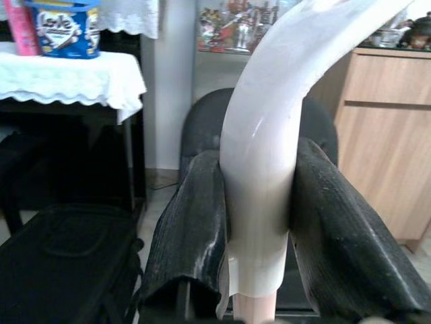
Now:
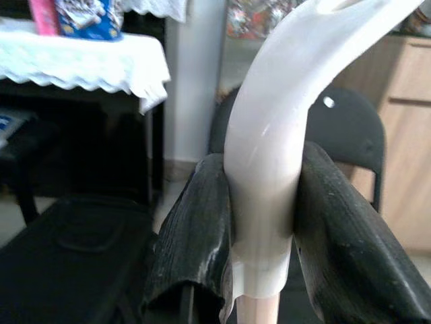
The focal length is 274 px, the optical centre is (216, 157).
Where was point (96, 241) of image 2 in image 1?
[80, 247]
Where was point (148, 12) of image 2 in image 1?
[121, 30]
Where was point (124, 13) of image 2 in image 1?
[100, 32]
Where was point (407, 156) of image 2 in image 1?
[365, 152]
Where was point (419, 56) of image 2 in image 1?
[366, 63]
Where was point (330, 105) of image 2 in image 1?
hidden
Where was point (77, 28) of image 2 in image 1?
[55, 47]
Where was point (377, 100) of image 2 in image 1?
[335, 104]
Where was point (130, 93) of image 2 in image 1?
[106, 105]
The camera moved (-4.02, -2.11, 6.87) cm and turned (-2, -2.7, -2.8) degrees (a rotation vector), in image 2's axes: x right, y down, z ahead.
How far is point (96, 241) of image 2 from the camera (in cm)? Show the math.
Match in image 1: (80, 247)
Lens distortion: small
Corrected for the turn = (80, 247) rotated by (2, 2.7, 2.8) degrees = (93, 228)
Parallax in y = 228 - 241 = -13 px
Pixels from centre = 228 - 157 = 71 px
Depth = (focal length · move down - pixels from centre · move ahead) / parallax = (274 · (-2.11) - 71 · 6.87) / (-13) = (-578.14 - 487.77) / (-13) = -1065.91 / (-13) = 82.0 cm
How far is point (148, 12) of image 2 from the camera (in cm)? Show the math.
Match in image 1: (121, 30)
Lens distortion: small
Corrected for the turn = (121, 30) rotated by (2, 2.7, 2.8) degrees = (140, 16)
Parallax in x = 140 - 148 = -8 px, too small to triangulate
Depth ≈ 89.2 cm
